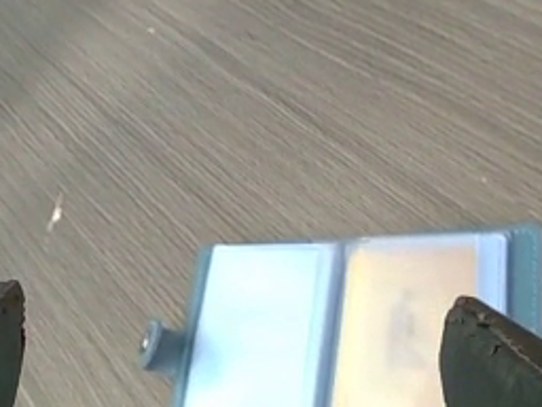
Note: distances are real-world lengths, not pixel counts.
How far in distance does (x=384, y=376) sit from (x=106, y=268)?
0.172 meters

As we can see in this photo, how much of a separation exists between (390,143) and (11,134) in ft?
0.856

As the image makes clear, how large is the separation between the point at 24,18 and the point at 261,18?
0.206 m

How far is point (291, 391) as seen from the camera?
0.331 m

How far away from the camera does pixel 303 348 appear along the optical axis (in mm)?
338

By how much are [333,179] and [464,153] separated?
6.1 cm

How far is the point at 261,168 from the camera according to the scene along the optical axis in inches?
16.10

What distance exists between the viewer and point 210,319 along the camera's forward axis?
366mm

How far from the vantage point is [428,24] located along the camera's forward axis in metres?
0.401

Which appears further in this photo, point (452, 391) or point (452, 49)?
point (452, 49)

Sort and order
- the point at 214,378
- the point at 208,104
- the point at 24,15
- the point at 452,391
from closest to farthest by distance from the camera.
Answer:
the point at 452,391, the point at 214,378, the point at 208,104, the point at 24,15

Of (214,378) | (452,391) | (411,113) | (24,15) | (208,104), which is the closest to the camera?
(452,391)

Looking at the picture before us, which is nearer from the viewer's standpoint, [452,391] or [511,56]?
[452,391]

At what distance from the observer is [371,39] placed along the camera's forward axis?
1.356 feet

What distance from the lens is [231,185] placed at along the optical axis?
0.413 meters

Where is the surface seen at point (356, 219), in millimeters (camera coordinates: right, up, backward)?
(38, -7, -369)

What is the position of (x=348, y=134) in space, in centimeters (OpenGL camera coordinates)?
(3.6, 3.2, -39.3)

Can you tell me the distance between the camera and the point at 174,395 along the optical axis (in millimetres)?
367

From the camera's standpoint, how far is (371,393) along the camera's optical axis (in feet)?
1.038

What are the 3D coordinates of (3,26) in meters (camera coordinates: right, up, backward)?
(-0.190, 0.126, -0.582)

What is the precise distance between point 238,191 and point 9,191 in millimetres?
165

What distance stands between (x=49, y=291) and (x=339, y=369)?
0.185 meters

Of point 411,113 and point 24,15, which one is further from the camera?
point 24,15
